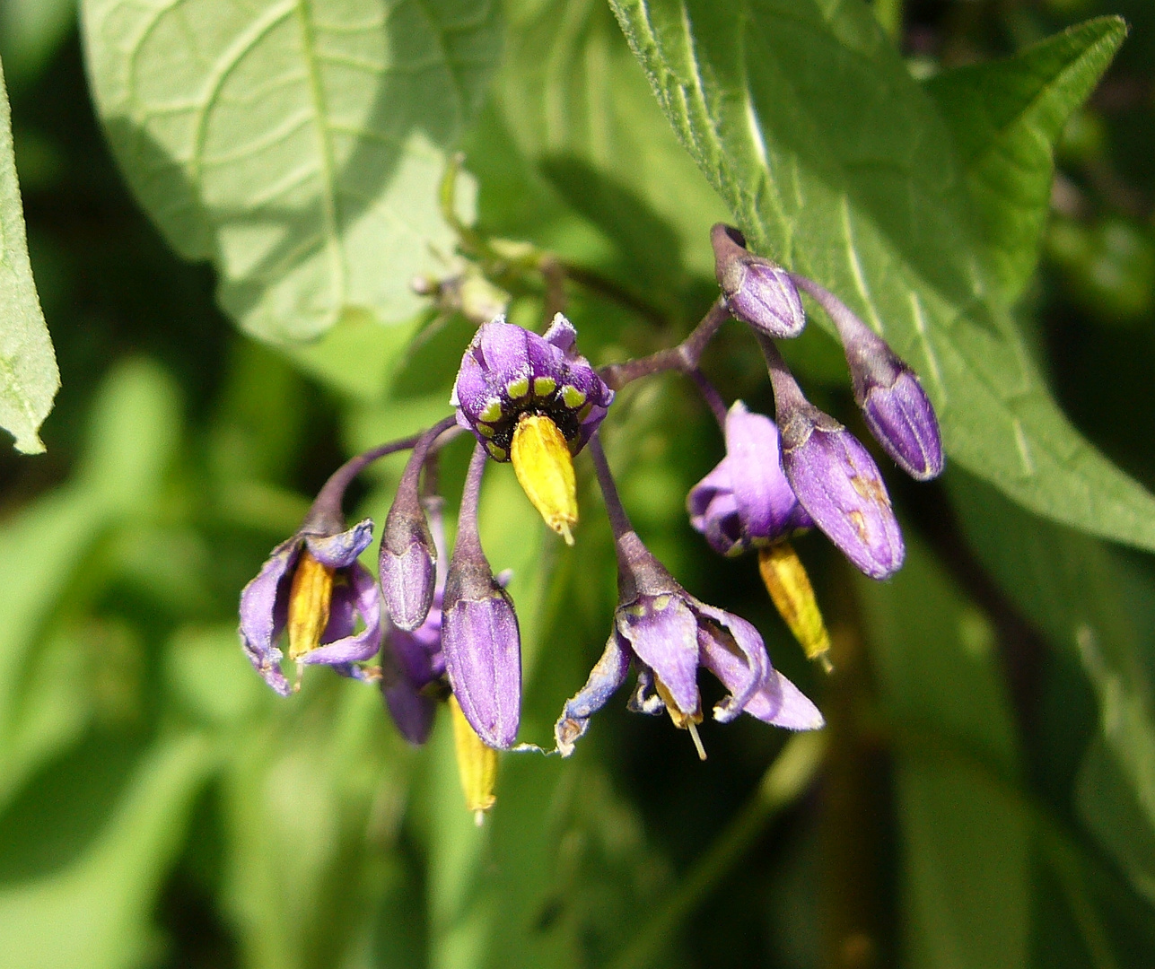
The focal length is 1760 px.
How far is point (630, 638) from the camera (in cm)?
7.6
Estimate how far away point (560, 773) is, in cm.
10.9
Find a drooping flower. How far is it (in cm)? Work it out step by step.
Pixel: (677, 648)
Opposite edges: (591, 451), (811, 728)
Size in pixels = √((811 - 591)² + (728 - 451)²) = 354 px
Real size ≈ 1.5 cm
Depth = focal length · real size / size in pixels = 1760 · 1.5 / 354 = 7.5 cm
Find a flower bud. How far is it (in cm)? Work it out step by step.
Pixel: (886, 392)
Opposite edges: (803, 276), (937, 475)
Size in pixels = √((937 - 803)² + (475 - 276)²) = 240 px
Real size ≈ 1.0 cm
Depth = focal length · real size / size in pixels = 1760 · 1.0 / 240 = 7.3 cm
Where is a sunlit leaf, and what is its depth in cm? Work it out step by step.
Pixel: (1021, 135)
Opposite edges: (1002, 297), (1049, 39)
Size in pixels = √((1049 - 1002)² + (297 - 39)²) = 262 px
Real size ≈ 1.4 cm
Depth = focal length · real size / size in pixels = 1760 · 1.4 / 262 = 9.4 cm
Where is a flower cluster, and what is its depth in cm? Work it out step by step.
Pixel: (651, 612)
Opposite edges: (252, 659), (928, 405)
Size in pixels = √((928 - 252)² + (659 - 405)²) = 722 px
Real size ≈ 3.2 cm
Depth = focal length · real size / size in pixels = 1760 · 3.2 / 722 = 7.8 cm
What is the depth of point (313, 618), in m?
0.079
